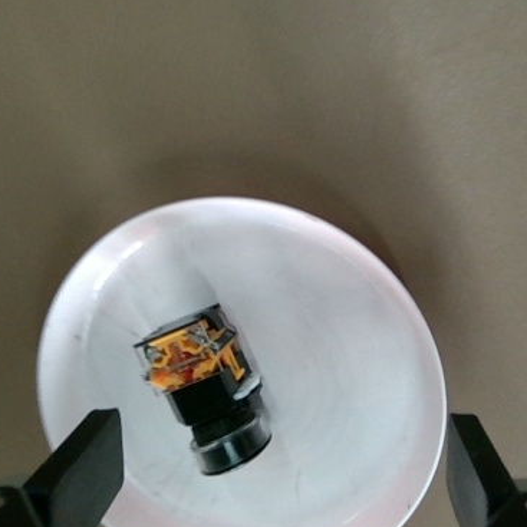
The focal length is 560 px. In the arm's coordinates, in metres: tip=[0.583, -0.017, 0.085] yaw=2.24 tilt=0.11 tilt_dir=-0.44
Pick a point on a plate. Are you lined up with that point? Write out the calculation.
Plate: at (280, 487)
Spot straight below the gripper: (319, 329)
Offset right in the image ≈ -0.020 m
Offset up in the image ≈ -0.079 m
Image right, in the arm's axes = (cos(yaw), sin(yaw)) = (cos(2.24), sin(2.24)) = (-0.620, 0.784)
Image up, in the arm's axes = (-sin(yaw), cos(yaw)) = (-0.784, -0.620)
Move = offset right * image right + offset up * image up = -0.020 * (-0.620, 0.784) + (-0.079) * (-0.784, -0.620) = (0.074, 0.033) m
Target = tip + move = (0.583, -0.017) + (0.074, 0.033) = (0.657, 0.016) m
Length of the move = sqrt(0.074^2 + 0.033^2) = 0.081 m
Lined up (within 0.02 m)? 0.081 >= 0.02, so no
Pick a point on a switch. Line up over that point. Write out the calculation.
Switch: at (200, 382)
Spot straight below the gripper: (319, 329)
Offset right in the image ≈ -0.046 m
Offset up in the image ≈ -0.012 m
Image right, in the arm's axes = (cos(yaw), sin(yaw)) = (cos(2.24), sin(2.24)) = (-0.620, 0.784)
Image up, in the arm's axes = (-sin(yaw), cos(yaw)) = (-0.784, -0.620)
Move = offset right * image right + offset up * image up = -0.046 * (-0.620, 0.784) + (-0.012) * (-0.784, -0.620) = (0.038, -0.029) m
Target = tip + move = (0.583, -0.017) + (0.038, -0.029) = (0.621, -0.046) m
Length of the move = sqrt(0.038^2 + (-0.029)^2) = 0.048 m
Lined up before the move (within 0.02 m)? 0.048 >= 0.02, so no
